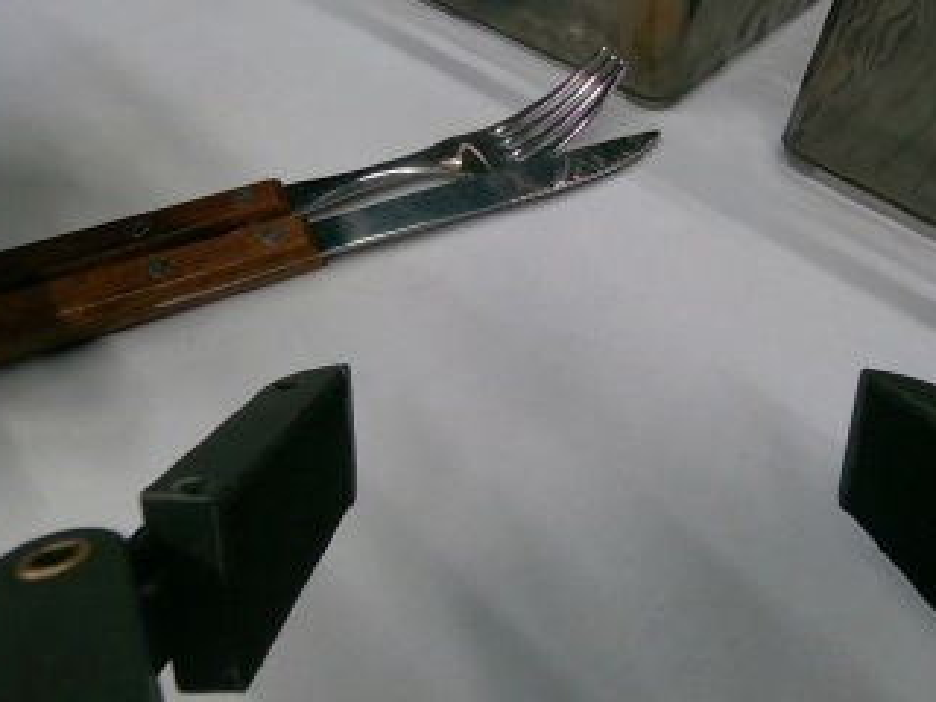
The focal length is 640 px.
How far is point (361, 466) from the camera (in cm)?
13.2
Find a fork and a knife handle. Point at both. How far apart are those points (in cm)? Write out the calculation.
Fork: pixel (533, 133), depth ≈ 19.2 cm
Knife handle: pixel (42, 314), depth ≈ 14.3 cm
Offset across the image ≈ 12.6 cm
Depth offset = 19.2 - 14.3 = 4.9 cm
Total distance = sqrt(offset across the image^2 + depth offset^2) = sqrt(12.6^2 + 4.9^2) = 13.5 cm
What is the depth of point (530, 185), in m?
0.177
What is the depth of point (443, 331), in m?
0.153
